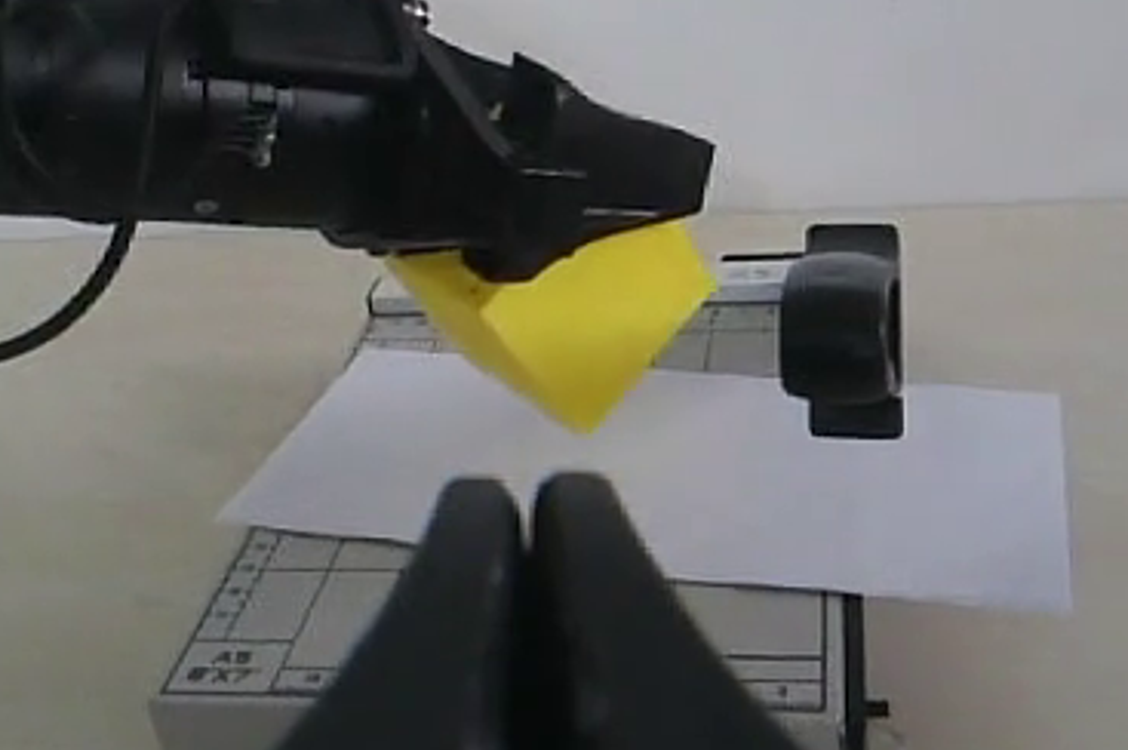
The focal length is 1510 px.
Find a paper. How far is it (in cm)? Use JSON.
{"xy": [951, 511], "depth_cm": 42.0}
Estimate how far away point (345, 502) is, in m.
0.46
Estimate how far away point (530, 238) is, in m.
0.36
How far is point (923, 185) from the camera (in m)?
0.69
